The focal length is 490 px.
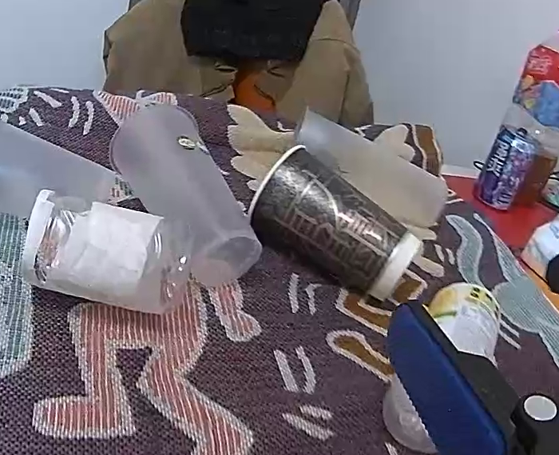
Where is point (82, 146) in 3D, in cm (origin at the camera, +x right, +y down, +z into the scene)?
(-19.8, -8.0, 46.4)

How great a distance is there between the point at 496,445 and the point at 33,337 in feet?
0.93

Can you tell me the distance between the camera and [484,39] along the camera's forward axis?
4.238 feet

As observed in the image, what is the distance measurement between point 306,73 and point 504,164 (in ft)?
1.59

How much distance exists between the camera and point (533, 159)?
0.65m

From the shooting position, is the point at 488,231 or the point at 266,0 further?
the point at 266,0

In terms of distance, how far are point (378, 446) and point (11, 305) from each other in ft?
0.86

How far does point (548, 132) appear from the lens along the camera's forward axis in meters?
0.66

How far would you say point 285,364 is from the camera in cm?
33.8

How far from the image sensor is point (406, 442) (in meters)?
0.30

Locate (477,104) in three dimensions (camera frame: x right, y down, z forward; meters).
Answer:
(0.598, -0.342, 1.344)

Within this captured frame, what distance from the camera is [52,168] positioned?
33.8 centimetres

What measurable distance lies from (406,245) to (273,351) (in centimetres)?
13.8

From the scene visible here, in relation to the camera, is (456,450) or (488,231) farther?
(488,231)

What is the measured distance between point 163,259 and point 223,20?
83.3 cm

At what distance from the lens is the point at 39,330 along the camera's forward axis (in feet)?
0.94

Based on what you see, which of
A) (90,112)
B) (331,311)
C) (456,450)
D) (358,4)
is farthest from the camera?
(358,4)

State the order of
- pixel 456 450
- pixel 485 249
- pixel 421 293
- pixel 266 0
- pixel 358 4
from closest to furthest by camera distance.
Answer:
pixel 456 450 < pixel 421 293 < pixel 485 249 < pixel 266 0 < pixel 358 4

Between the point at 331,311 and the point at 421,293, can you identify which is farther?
the point at 421,293

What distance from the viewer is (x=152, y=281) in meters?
0.30

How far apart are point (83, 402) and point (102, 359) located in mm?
35

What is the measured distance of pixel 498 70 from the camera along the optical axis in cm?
125.3

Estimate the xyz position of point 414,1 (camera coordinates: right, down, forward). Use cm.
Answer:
(50.7, -77.2, 156.1)
